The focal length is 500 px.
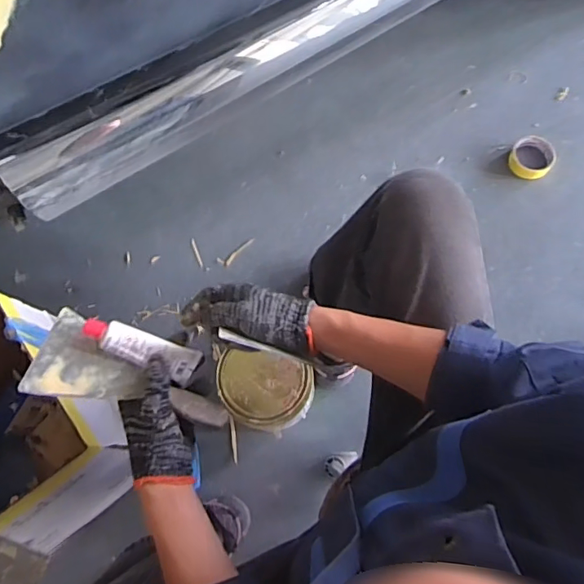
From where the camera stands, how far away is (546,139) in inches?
42.85

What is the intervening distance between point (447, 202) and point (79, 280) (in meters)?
0.82

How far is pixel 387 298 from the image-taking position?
0.58 metres

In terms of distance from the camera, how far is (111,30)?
505 mm

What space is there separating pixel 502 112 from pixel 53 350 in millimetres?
1068

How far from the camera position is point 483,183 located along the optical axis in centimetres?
108.1

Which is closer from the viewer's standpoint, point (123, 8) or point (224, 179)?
point (123, 8)

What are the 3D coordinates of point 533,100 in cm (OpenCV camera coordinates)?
(56.4, -44.6, 117.5)

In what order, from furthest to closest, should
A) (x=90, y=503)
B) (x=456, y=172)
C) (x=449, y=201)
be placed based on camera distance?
1. (x=456, y=172)
2. (x=90, y=503)
3. (x=449, y=201)

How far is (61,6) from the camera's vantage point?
46.0cm

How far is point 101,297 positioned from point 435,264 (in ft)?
2.50

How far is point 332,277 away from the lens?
0.80m

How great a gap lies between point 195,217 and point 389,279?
2.070ft

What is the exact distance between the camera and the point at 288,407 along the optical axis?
2.786ft

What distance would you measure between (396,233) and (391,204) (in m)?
0.03

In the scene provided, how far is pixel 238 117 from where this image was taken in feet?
3.73

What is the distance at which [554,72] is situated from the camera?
3.919 feet

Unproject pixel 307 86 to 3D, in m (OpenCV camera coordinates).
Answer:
(0.035, -0.482, 1.179)

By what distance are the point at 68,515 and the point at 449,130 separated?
1085 mm

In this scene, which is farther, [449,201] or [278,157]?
[278,157]

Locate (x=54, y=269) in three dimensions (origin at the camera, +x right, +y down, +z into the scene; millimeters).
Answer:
(-511, -48, 1081)

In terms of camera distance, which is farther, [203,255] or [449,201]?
[203,255]

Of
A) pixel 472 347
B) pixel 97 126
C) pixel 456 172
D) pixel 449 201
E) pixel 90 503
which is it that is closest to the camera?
pixel 472 347
